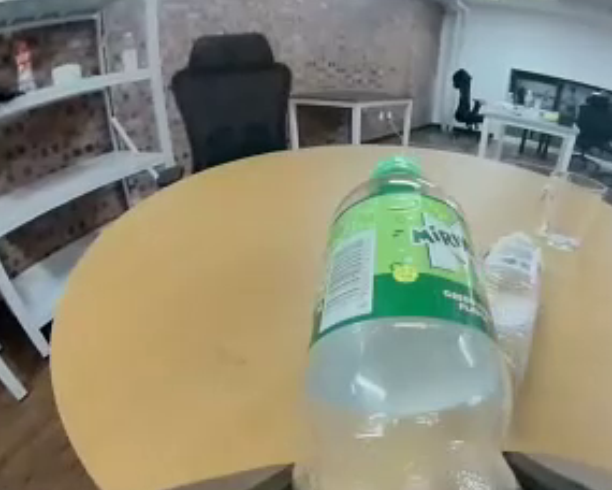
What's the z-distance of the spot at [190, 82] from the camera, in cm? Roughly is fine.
136 cm
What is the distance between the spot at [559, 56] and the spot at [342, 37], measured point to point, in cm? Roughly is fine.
364 cm
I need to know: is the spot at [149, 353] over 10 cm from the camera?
yes
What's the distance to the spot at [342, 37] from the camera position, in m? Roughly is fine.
3.43 m
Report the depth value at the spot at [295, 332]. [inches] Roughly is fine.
12 in
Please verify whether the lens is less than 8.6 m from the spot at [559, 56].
yes
